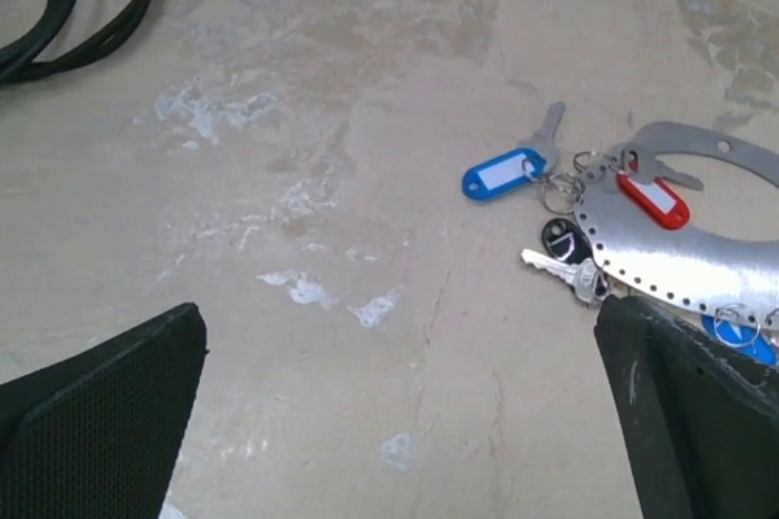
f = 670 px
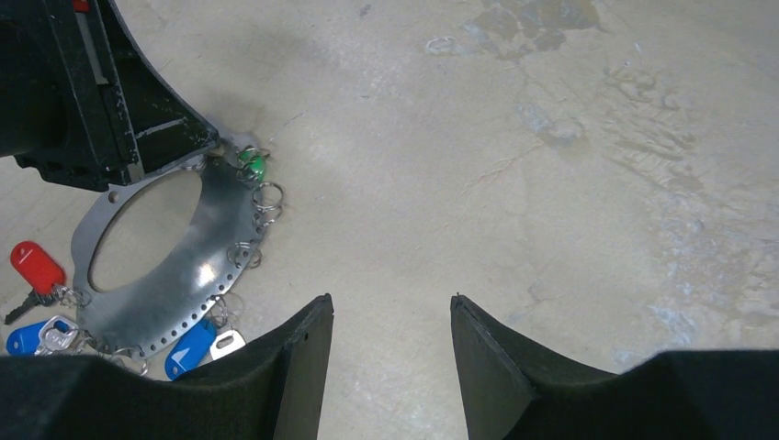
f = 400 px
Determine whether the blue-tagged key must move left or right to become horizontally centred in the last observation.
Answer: Right.
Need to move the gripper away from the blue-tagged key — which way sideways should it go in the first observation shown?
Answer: Left.
